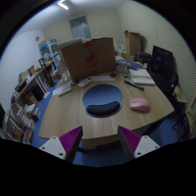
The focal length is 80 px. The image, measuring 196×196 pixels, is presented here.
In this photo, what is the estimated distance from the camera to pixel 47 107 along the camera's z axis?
1.515ft

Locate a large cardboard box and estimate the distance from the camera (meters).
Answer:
(88,58), 0.542 meters

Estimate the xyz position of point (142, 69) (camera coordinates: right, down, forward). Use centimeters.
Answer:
(40.3, -25.9, 58.2)

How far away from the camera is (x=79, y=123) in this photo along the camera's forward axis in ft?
1.101

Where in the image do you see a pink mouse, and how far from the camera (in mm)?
(139, 104), 308 mm

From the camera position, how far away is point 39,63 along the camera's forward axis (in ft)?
6.042

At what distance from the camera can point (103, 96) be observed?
1.417ft

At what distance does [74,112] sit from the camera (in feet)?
1.285

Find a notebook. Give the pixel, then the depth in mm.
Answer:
(138,78), 484 mm

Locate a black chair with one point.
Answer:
(163, 81)

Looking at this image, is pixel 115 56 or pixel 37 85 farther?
pixel 37 85

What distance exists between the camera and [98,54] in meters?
0.539

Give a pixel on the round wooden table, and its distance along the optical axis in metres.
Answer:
(66,109), 0.417 metres

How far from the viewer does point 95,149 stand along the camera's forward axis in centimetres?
81.5

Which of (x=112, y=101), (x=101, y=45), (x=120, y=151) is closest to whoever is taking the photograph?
(x=112, y=101)

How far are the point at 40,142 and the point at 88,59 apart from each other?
1544 millimetres

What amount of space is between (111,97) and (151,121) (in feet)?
0.808

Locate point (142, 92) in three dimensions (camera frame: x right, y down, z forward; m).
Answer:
(0.264, -0.033, 0.404)

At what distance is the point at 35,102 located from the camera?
165.4cm

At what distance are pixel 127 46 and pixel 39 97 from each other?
3111 millimetres

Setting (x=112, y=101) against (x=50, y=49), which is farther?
(x=50, y=49)

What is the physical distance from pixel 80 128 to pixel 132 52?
233.8cm
